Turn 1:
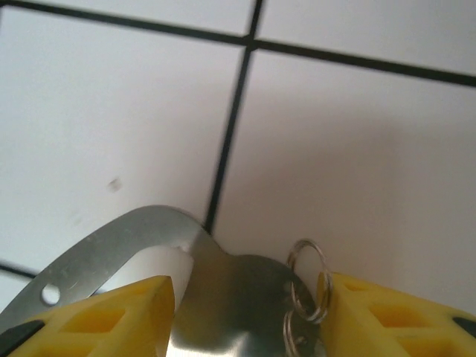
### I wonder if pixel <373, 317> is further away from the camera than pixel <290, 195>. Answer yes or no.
No

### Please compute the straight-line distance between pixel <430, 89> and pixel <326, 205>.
About 4.9 cm

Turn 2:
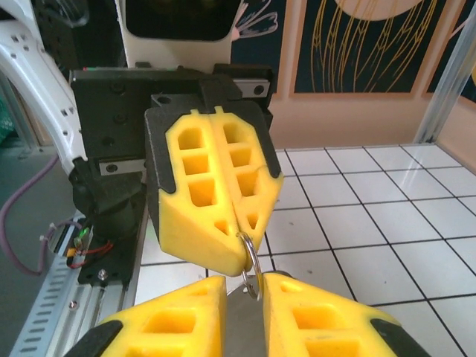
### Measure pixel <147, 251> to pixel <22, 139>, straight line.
About 46.2 cm

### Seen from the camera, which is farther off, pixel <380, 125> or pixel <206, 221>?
Pixel <380, 125>

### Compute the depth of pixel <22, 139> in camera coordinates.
About 66.8 cm

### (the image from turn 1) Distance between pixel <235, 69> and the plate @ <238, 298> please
About 7.7 cm

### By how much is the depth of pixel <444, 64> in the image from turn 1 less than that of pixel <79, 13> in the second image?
11.8 cm

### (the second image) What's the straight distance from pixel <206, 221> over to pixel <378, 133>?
About 81.5 cm

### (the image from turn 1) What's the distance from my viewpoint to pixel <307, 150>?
About 9.7 cm

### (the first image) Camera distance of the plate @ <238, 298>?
About 9.8 cm

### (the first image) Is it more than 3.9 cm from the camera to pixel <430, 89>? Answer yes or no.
Yes

